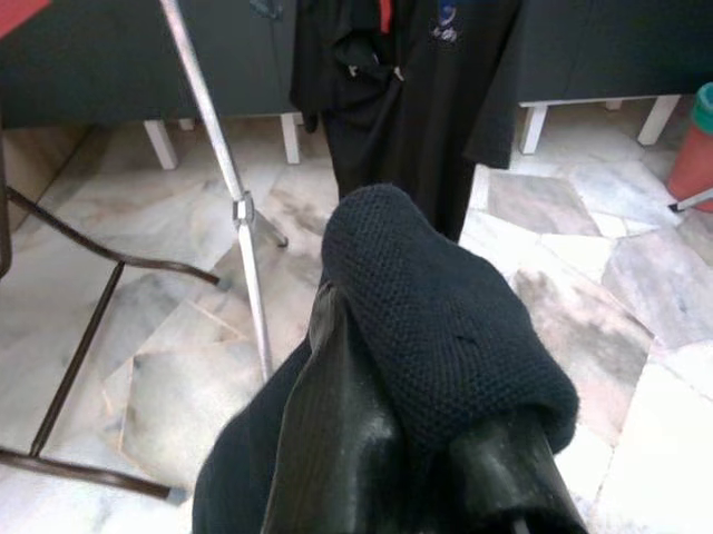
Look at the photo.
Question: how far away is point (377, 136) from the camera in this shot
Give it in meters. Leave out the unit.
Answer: 0.723

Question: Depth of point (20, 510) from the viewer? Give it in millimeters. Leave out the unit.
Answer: 759

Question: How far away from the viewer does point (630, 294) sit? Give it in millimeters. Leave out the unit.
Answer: 1018

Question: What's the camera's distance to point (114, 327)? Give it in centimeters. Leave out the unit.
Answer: 99.0

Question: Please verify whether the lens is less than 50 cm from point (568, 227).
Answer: no

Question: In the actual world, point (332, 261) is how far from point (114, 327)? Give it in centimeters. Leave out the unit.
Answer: 107.0

